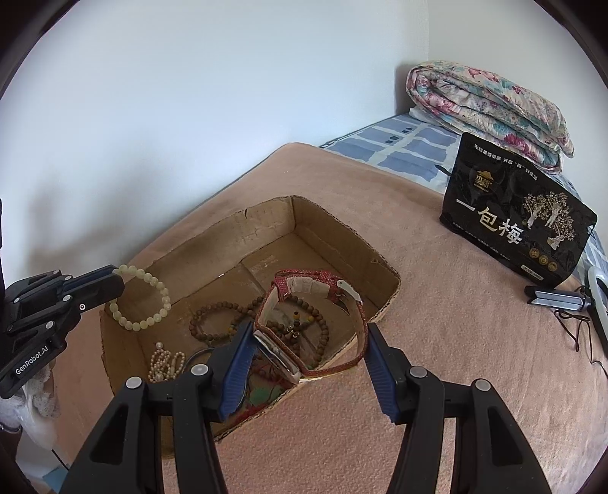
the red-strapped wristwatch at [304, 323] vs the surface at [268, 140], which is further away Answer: The surface at [268, 140].
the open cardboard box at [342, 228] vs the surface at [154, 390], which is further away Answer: The open cardboard box at [342, 228].
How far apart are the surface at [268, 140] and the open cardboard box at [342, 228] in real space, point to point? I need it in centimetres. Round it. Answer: 32 centimetres.
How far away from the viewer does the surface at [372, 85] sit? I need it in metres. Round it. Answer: 0.59 metres.
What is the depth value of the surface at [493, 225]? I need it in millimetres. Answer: 241 millimetres.
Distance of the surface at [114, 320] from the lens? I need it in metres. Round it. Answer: 0.19 metres.
